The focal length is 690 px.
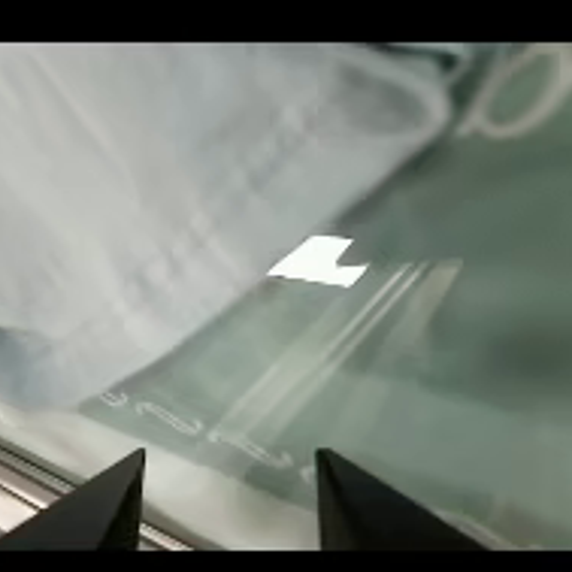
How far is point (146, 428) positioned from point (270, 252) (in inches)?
5.15

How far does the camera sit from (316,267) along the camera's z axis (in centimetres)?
16.8

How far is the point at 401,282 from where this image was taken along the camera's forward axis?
0.156m

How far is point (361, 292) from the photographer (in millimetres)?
164

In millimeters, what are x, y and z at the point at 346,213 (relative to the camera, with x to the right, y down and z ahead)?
(13, -16, 152)

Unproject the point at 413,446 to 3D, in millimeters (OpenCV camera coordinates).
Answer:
(34, 43, 187)

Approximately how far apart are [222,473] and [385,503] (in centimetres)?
11.7

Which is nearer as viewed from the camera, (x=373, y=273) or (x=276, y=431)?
(x=373, y=273)

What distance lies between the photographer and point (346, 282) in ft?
0.543

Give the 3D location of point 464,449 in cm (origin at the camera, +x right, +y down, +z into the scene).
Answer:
(4.5, 4.1, 17.6)

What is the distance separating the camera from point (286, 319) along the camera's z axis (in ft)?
0.608

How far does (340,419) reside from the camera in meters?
0.198

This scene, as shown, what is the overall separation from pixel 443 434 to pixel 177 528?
18.1 centimetres

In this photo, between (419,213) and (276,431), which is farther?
(276,431)

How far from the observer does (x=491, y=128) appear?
122 millimetres

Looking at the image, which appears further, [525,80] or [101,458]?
[101,458]

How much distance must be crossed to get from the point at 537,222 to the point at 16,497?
1.400 feet

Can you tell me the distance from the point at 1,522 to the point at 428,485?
0.443 meters

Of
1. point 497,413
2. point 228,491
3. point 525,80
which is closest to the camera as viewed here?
point 525,80

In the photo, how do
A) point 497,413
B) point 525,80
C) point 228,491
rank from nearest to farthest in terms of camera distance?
point 525,80
point 497,413
point 228,491

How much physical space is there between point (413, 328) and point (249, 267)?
45mm

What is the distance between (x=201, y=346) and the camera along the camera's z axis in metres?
0.217

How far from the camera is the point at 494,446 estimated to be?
0.557 ft
